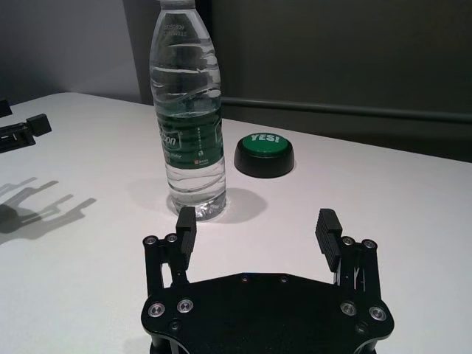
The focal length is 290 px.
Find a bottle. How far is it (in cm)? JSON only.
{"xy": [184, 70], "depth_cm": 24.1}
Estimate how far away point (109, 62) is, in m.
0.67
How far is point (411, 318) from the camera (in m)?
0.22
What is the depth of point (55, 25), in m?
0.67
